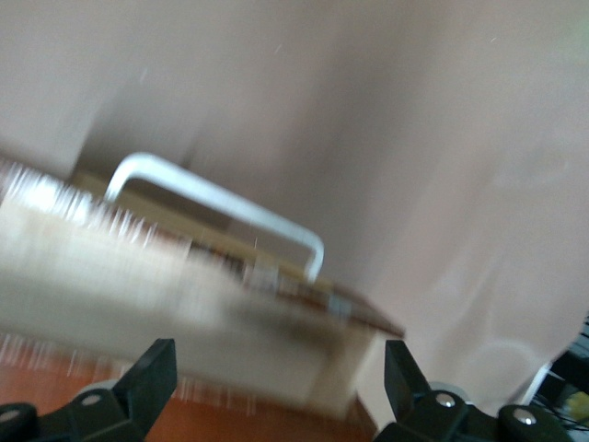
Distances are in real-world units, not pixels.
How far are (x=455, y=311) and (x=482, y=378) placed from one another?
151 mm

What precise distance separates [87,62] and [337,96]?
26.3 centimetres

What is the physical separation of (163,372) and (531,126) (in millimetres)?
575

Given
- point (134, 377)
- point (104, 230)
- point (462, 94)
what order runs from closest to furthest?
1. point (134, 377)
2. point (104, 230)
3. point (462, 94)

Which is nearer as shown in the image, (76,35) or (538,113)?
(76,35)

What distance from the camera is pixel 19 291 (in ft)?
0.804

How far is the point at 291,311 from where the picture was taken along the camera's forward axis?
30.8cm

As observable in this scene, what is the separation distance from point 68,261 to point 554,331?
0.736m

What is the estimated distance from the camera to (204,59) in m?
0.372

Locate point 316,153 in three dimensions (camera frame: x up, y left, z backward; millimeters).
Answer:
(86, -23, -431)

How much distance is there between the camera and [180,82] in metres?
0.371

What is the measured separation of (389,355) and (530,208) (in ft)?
1.708

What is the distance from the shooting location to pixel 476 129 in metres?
0.486

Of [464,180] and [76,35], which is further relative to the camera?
[464,180]

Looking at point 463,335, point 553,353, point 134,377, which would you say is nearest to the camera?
point 134,377

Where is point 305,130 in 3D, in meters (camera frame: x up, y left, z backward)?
(0.112, -0.009, -0.420)

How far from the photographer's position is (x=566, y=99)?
20.30 inches

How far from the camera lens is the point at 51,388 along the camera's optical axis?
0.661ft

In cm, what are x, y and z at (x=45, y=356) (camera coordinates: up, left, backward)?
(-7.4, 14.1, -19.7)

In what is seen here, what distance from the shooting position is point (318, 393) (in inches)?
12.03

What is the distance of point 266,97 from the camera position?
0.399 meters

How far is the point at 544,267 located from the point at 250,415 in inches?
21.97
